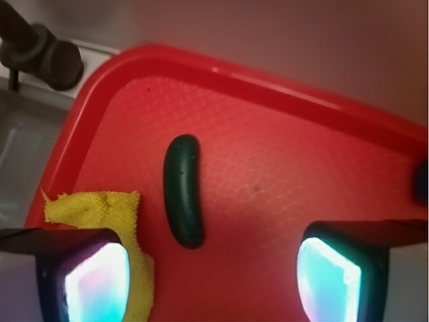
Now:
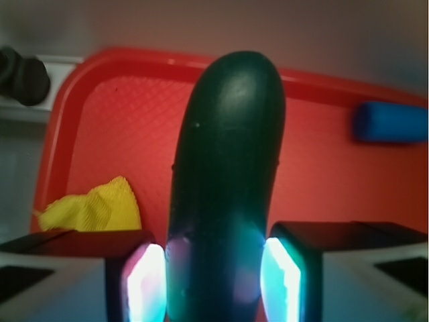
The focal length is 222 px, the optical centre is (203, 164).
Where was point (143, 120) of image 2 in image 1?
[170, 128]
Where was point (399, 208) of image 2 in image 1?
out of view
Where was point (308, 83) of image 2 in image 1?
[370, 120]
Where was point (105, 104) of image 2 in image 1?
[133, 104]
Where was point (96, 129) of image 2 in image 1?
[118, 129]
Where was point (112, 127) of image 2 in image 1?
[136, 130]
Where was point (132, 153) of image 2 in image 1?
[151, 162]
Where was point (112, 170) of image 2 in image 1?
[125, 177]
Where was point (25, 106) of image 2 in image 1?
[53, 90]
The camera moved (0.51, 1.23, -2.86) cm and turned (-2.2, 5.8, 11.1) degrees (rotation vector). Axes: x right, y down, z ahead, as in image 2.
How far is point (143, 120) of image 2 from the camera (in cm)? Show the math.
Same point in image 1: (170, 128)
Lens distortion: small
With the camera's turn undone = (170, 128) rotated by (2.2, -5.8, -11.1) degrees = (139, 128)
Shift in y = 128 - 120 = 8 px, too small to triangulate
Depth by eye: about 21.2 cm
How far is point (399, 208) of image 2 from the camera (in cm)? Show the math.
Same point in image 1: out of view, so can't triangulate
Depth by eye: about 20.3 cm
